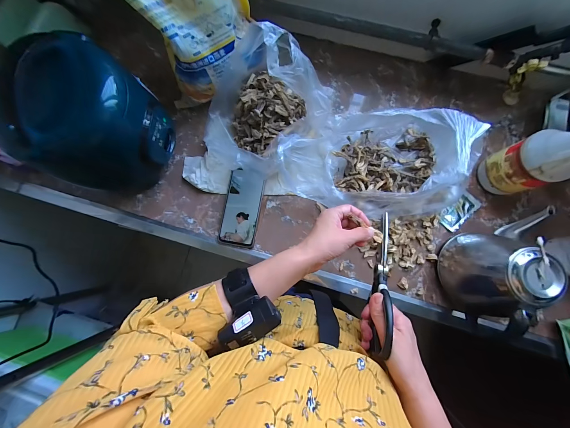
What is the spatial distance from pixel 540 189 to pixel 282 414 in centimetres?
68.6

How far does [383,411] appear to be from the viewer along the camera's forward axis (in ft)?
0.779

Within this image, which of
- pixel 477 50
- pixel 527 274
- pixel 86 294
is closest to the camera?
pixel 527 274

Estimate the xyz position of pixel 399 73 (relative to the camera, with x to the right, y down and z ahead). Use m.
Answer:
(0.265, -0.325, 0.563)

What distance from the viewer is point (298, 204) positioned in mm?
521

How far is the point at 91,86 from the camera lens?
39.9 centimetres

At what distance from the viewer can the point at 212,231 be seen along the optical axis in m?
0.522

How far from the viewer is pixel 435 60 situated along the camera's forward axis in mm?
556

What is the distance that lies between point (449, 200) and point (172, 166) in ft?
1.945

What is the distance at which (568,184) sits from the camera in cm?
50.8

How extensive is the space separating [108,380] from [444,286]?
53.4cm

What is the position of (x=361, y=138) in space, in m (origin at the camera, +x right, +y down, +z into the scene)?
(0.163, -0.162, 0.520)

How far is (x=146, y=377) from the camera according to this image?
0.210 metres

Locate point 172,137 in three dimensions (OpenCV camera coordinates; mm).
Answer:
(-232, -158, 501)

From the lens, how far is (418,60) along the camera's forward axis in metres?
0.548

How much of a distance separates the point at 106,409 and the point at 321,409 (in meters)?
0.162

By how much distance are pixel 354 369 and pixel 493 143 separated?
1.845 feet

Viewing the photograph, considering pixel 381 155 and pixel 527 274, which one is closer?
pixel 527 274

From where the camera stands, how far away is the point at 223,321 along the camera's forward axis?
288mm

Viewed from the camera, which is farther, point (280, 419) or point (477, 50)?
point (477, 50)

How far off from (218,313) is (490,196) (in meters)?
0.582

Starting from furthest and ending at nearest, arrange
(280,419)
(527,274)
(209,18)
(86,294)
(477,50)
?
1. (86,294)
2. (477,50)
3. (209,18)
4. (527,274)
5. (280,419)

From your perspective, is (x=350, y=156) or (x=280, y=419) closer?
(x=280, y=419)
